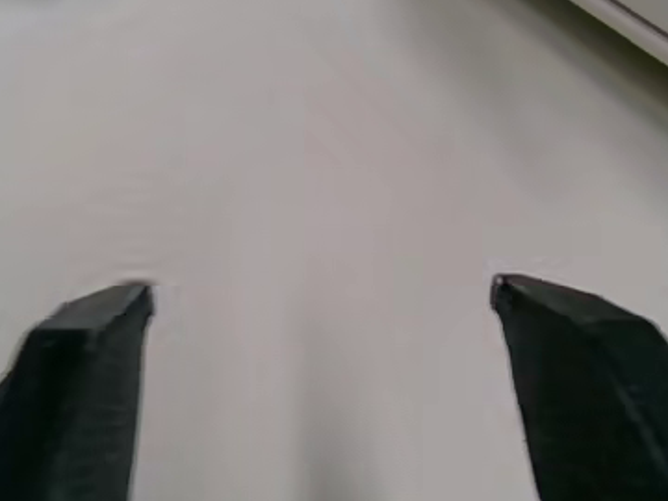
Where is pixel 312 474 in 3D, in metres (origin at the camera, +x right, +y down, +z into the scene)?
(-0.005, 0.049, 0.161)

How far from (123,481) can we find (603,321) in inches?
2.14

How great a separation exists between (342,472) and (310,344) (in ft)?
0.125

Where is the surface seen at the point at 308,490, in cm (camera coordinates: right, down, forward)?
(-0.5, 5.2, 15.8)

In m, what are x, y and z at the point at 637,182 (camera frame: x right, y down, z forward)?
(0.101, -0.023, 0.251)

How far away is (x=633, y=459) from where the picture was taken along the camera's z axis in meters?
0.065

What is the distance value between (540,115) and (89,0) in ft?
0.668

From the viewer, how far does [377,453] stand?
0.166 m

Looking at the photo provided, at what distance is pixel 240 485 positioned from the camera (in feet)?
0.518

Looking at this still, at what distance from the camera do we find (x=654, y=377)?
6.9 centimetres

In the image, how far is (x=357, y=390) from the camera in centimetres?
17.9

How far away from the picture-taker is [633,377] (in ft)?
0.225

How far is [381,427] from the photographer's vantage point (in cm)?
17.1

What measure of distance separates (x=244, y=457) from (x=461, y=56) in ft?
0.689

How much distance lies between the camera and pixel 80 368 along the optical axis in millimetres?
70

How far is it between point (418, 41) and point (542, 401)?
0.259m

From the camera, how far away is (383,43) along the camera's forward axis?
1.046 ft
